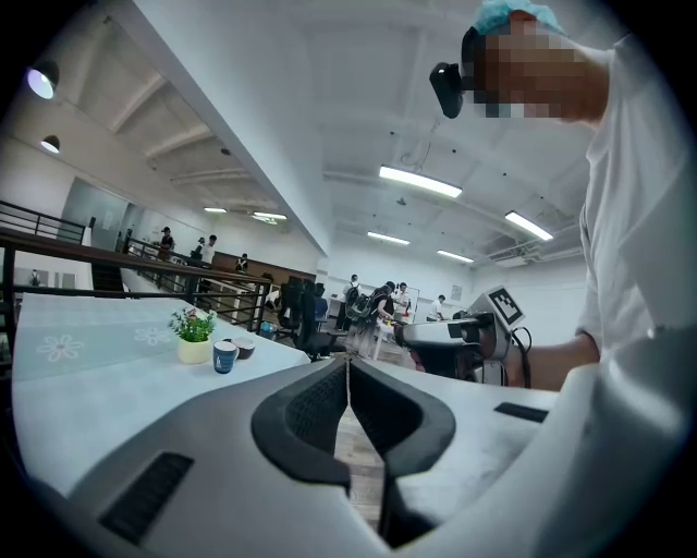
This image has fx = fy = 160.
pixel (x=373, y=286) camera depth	560.0 cm
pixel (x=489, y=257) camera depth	421.2 cm
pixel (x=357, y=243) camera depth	571.3 cm
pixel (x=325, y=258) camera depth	571.8 cm
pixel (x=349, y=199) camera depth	403.3 cm
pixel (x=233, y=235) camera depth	569.4 cm
